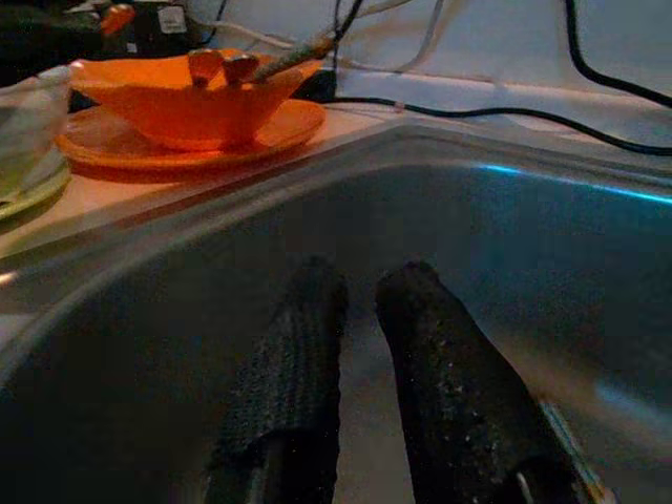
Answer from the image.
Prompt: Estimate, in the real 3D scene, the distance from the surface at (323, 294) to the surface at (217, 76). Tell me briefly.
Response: Roughly 23.6cm in a straight line.

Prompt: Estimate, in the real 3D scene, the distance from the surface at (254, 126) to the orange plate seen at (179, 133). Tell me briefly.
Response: Roughly 5.7cm in a straight line.

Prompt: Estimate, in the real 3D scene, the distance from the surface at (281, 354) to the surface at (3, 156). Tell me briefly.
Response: Roughly 23.1cm in a straight line.

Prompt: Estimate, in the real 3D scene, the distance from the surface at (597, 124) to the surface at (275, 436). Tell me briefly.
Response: Roughly 38.1cm in a straight line.

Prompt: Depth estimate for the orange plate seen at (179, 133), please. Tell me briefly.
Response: 30.9cm, roughly.

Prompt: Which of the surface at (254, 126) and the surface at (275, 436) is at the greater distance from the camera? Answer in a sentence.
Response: The surface at (254, 126) sits farther back.

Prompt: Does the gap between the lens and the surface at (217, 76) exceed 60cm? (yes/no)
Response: No.

